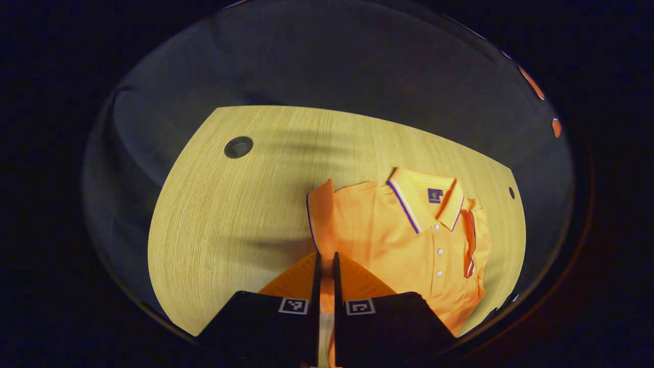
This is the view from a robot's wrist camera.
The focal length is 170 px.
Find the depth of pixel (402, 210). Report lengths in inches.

approximately 9 in

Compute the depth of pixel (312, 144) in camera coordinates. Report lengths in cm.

approximately 27 cm

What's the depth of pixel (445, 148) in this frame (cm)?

approximately 32 cm

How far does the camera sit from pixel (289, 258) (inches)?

approximately 7 in

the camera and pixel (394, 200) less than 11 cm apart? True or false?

false

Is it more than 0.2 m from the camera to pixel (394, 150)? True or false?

true

